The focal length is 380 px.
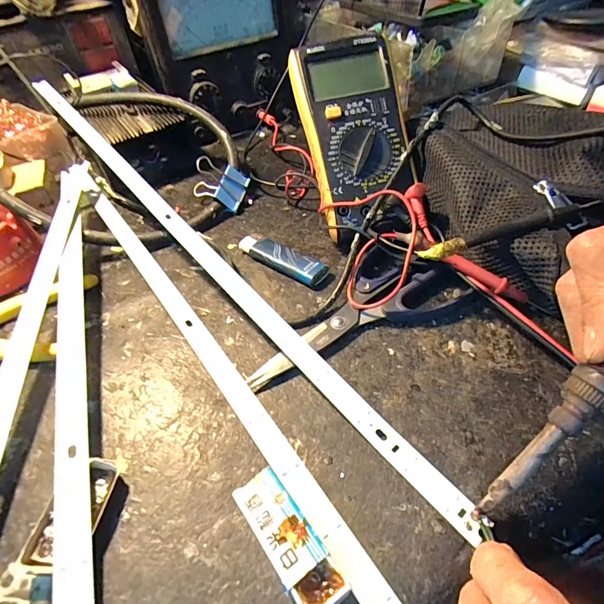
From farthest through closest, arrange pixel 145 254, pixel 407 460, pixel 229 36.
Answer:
pixel 229 36, pixel 145 254, pixel 407 460

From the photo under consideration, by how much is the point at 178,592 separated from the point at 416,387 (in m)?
0.159

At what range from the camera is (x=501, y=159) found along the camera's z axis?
290mm

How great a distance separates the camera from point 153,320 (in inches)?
11.35

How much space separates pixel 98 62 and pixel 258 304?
1.533 ft

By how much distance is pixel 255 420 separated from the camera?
21.5 centimetres

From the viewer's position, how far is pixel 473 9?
1.284 feet

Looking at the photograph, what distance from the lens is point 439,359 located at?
0.246m

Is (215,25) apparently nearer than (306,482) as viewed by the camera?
No

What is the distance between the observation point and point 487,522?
18.1 cm

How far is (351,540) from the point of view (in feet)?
0.586

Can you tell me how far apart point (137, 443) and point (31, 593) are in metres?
0.073

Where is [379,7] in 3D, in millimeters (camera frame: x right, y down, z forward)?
(121, -458, 597)

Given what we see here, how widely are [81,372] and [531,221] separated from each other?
293mm

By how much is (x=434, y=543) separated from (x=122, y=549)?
147 mm

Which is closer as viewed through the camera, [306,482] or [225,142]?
[306,482]

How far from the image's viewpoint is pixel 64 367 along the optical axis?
23.7 centimetres

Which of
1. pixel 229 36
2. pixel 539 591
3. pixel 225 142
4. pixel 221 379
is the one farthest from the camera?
pixel 229 36

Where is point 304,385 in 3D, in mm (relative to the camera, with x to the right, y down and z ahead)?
(1, 53, 241)

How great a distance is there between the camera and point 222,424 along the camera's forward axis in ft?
0.740

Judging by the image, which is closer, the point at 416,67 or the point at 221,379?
the point at 221,379

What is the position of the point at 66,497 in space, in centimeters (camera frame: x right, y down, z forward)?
(-11.4, 9.4, 18.6)

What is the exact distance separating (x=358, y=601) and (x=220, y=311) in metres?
0.196
